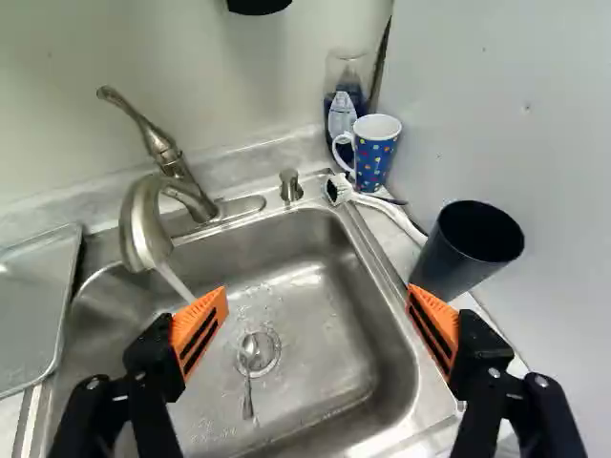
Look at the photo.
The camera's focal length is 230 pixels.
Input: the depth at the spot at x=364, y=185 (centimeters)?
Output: 50.9 centimeters
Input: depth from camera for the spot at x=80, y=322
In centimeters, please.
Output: 41.1 centimeters
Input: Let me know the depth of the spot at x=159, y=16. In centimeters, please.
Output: 32.3 centimeters
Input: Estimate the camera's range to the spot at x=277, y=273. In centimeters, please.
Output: 61.7 centimeters
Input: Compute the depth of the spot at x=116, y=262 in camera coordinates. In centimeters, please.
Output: 46.7 centimeters
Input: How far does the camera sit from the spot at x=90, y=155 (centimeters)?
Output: 42.7 centimeters
